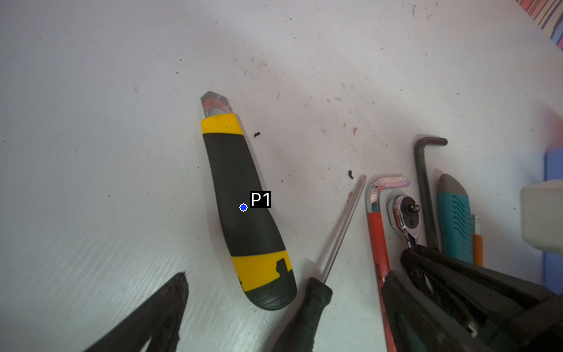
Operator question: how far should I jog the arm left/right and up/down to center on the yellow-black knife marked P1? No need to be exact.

Go 27 mm to the left and 4 mm up.

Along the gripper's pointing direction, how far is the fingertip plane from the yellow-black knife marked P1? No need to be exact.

Estimated 55 mm.

